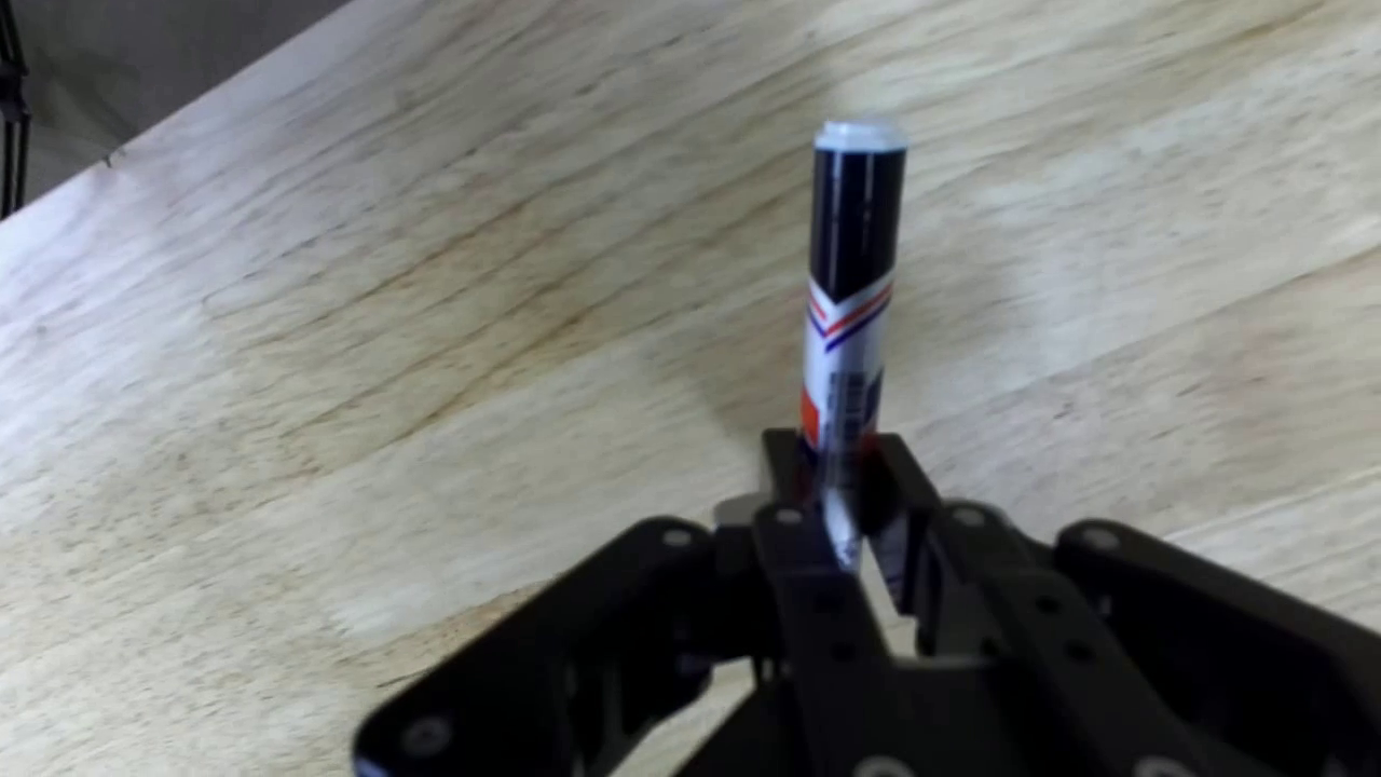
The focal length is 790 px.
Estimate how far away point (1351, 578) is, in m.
0.198
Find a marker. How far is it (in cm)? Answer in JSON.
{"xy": [860, 147], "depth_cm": 12.7}
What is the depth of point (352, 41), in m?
0.166
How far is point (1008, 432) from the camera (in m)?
0.189
